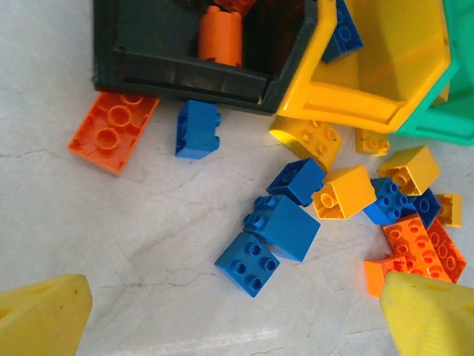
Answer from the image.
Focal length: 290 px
Operator: If I flick the orange brick @ (452, 259) sideways toward whichever left-or-right border of the image is closest, does it go right or left?
A. left B. right
Robot: B
Operator: Is the yellow-orange bin @ (401, 25) less or more of a hazard to an arm working on the right side of the view than to one on the left?
A. less B. more
Robot: B
Operator: To wedge a folded napkin into the gap between the orange brick @ (452, 259) and the orange lego @ (109, 133), which side of the orange lego @ (109, 133) should it go against, from the camera's view: left or right?
A. left B. right
Robot: B
Operator: Quick one, camera's view: which side of the orange lego @ (109, 133) is closer to the gripper, right or left?
A. left B. right
Robot: B
